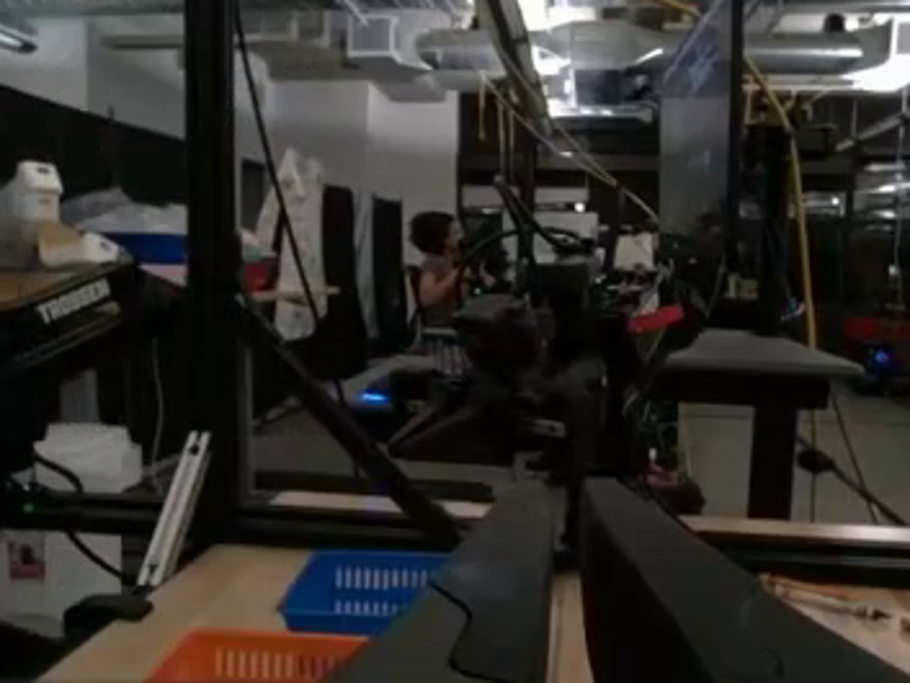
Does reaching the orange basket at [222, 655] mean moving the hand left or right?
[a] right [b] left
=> b
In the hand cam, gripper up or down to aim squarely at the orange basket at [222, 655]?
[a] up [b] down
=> b
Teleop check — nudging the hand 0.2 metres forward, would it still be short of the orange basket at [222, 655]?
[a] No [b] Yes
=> b
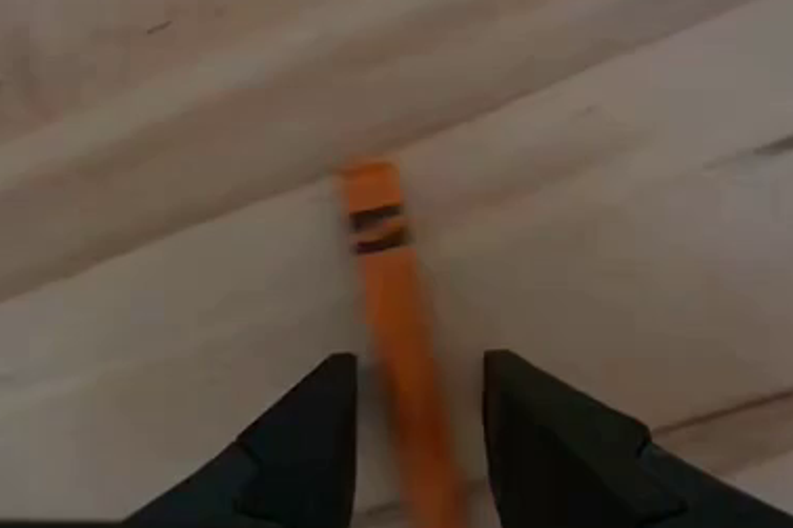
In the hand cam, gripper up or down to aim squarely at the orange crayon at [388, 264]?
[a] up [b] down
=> a
